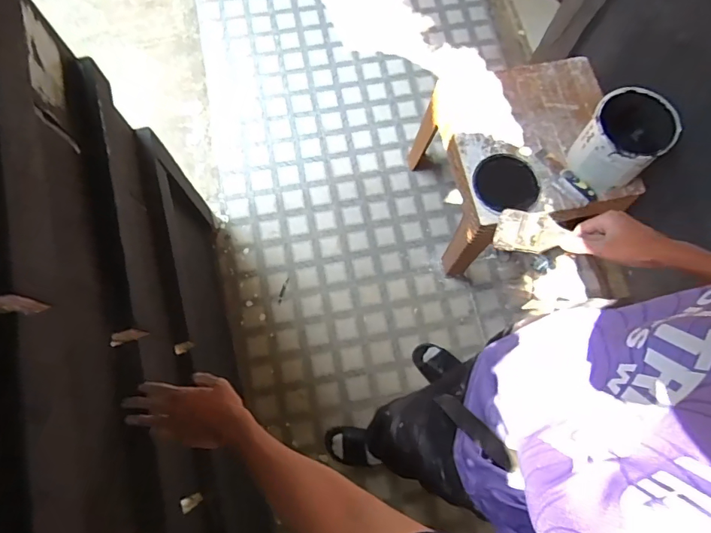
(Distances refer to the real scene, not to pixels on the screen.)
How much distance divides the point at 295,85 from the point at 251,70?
7.91 inches

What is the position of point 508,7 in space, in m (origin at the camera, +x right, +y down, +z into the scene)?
(0.717, -1.217, 2.142)

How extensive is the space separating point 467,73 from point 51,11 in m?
1.799

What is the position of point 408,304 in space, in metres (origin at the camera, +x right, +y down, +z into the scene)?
(0.188, 0.134, 1.618)

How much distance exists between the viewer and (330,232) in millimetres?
1690

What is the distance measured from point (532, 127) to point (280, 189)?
2.939 ft

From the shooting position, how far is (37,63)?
70.9 centimetres

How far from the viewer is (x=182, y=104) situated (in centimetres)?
186.0

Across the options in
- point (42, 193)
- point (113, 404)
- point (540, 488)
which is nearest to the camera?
point (540, 488)

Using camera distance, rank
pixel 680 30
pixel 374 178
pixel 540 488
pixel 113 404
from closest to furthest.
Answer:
pixel 540 488 < pixel 113 404 < pixel 680 30 < pixel 374 178

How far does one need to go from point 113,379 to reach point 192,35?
5.642 ft

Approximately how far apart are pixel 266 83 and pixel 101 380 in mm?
1508

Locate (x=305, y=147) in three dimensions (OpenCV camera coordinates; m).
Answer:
(-0.195, -0.466, 1.787)

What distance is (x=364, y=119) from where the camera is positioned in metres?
1.847

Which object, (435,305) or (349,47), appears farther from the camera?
(349,47)

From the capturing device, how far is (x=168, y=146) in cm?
181.7

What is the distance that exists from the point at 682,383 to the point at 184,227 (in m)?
1.350

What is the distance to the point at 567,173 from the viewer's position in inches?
48.43

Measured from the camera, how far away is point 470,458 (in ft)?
1.768

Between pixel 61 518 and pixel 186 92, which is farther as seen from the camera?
pixel 186 92

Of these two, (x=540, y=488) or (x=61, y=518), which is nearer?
(x=540, y=488)

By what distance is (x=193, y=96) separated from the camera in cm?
185.3

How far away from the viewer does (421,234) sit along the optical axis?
1687mm
